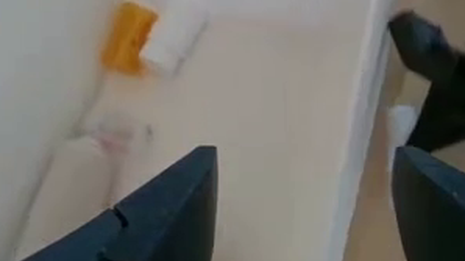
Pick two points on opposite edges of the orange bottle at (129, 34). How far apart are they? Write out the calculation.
Real span ~ 6.9 cm
Opposite edges: (120, 72), (137, 3)
Apparent span = sqrt((137 - 120)**2 + (72 - 3)**2) = 71 px
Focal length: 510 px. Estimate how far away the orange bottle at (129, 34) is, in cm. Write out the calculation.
Distance = focal length * real span / apparent span = 510 * 6.9 / 71 = 49.6 cm
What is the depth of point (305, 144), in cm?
47.2
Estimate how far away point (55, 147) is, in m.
0.450
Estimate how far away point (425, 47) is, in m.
0.328
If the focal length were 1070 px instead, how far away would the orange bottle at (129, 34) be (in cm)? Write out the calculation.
Distance = focal length * real span / apparent span = 1070 * 6.9 / 71 = 104.0 cm
